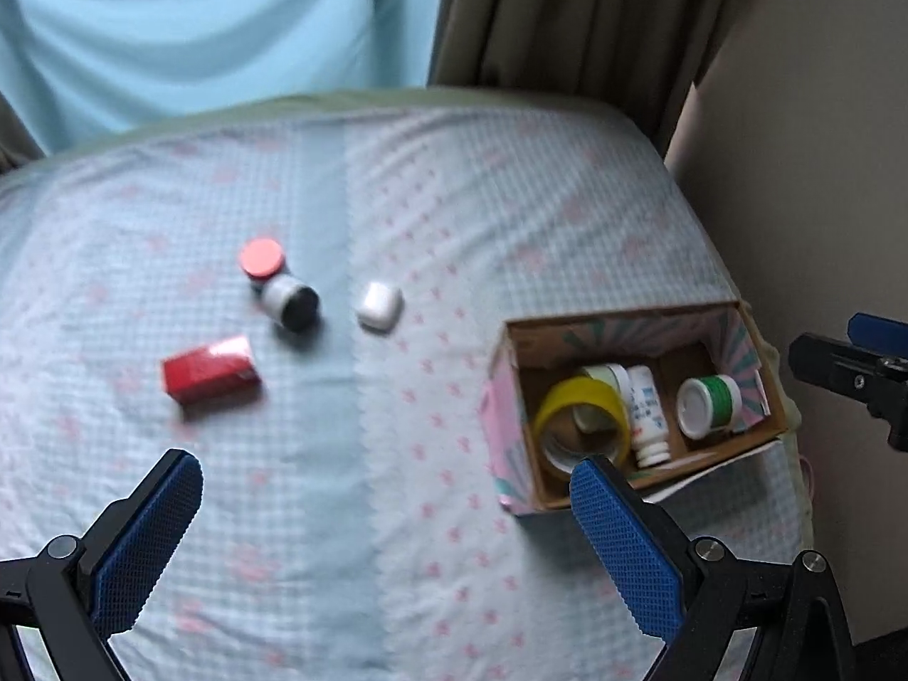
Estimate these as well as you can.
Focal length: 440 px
I need to know which is nearer the camera, the red-capped jar @ (262, 259) or the red box @ (208, 369).
Options: the red-capped jar | the red box
the red box
I need to know which is nearer the camera, the blue cloth @ (189, 10) or the green-banded jar @ (709, 403).
Options: the blue cloth | the green-banded jar
the green-banded jar
I need to know which is nearer the camera, the white case @ (379, 307) or the bed @ (317, 572).
Options: the white case | the bed
the bed
I need to know which is nearer the camera, the black-capped jar @ (292, 303) or the cardboard box @ (513, 394).
Options: the cardboard box | the black-capped jar
the cardboard box
please estimate depth for the white pill bottle @ (648, 412)
Options: 18.7 centimeters | 39.2 centimeters
39.2 centimeters
